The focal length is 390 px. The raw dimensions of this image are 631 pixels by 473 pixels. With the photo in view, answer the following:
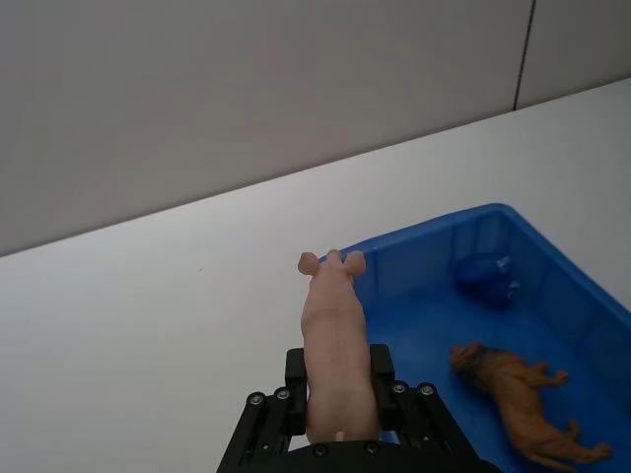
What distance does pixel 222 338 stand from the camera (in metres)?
0.346

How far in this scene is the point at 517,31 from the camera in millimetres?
519

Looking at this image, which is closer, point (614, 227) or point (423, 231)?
point (423, 231)

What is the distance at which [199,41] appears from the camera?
412mm

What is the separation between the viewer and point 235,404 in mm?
299

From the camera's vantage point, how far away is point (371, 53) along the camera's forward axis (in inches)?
18.81

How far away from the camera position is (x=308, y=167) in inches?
21.49

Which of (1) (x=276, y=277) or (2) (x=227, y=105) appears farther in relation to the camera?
(2) (x=227, y=105)

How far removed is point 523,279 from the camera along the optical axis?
0.317m

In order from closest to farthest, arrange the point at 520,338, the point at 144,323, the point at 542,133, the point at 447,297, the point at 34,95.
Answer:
the point at 520,338 < the point at 447,297 < the point at 144,323 < the point at 34,95 < the point at 542,133

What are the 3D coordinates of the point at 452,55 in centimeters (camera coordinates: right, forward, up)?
(17.9, 51.2, 23.2)

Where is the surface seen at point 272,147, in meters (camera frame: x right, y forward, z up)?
(-0.059, 0.513, 0.110)

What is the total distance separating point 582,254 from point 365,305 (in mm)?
215

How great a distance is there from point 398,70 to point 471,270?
0.300 metres

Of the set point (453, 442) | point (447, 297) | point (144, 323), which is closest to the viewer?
point (453, 442)

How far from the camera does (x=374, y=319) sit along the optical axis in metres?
0.332

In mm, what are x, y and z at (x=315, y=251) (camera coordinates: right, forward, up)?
(-1, 413, -22)

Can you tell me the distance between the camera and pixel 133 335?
35.8cm

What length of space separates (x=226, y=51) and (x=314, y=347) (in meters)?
0.374

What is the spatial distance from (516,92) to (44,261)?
0.678 metres

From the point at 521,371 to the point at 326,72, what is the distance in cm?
38.4

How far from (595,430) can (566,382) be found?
0.106 ft

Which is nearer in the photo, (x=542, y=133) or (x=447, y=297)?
(x=447, y=297)
